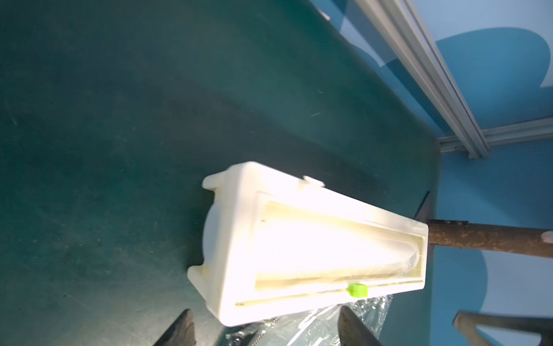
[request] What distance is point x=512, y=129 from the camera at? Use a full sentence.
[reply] The camera sees point x=512, y=129 at a depth of 21.0 in.
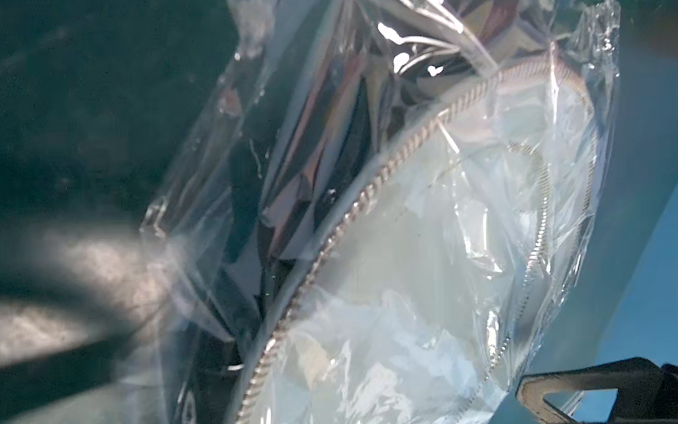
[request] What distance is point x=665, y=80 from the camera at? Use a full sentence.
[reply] The camera sees point x=665, y=80 at a depth of 12.4 in.
